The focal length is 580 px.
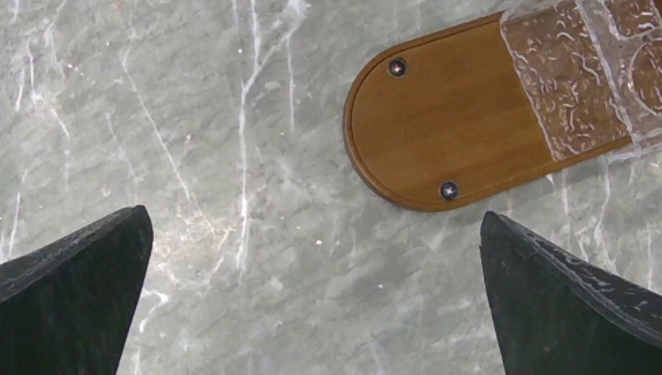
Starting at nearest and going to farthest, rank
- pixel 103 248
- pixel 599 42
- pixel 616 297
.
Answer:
pixel 616 297 → pixel 103 248 → pixel 599 42

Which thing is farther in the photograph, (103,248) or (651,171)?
(651,171)

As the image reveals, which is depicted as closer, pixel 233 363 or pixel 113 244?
pixel 113 244

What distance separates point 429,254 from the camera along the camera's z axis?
0.351 metres

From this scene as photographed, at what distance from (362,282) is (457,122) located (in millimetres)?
109

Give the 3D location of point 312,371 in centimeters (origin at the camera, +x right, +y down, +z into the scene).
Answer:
(-1.1, 10.5, 33.8)

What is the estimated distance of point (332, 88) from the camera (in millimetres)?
357

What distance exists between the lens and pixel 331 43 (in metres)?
0.360

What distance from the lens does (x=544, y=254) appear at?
110 mm

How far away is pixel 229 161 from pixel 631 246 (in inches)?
10.00

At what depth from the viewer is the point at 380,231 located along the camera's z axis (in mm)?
350

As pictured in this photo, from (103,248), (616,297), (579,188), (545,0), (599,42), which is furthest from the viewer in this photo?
(579,188)

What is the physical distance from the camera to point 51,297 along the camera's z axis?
0.331 ft

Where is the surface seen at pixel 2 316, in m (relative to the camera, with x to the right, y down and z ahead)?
(-0.048, 0.019, 0.086)

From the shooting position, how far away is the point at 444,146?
331 mm

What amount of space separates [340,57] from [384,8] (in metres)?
0.044

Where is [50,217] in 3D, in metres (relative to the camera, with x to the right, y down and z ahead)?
(-0.161, 0.017, 0.335)

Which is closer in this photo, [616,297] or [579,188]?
[616,297]

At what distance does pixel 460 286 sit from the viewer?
13.80 inches

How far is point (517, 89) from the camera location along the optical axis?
33.8 centimetres

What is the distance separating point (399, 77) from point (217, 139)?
114mm

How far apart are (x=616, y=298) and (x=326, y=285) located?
0.261 metres

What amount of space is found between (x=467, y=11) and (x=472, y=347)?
0.209 metres
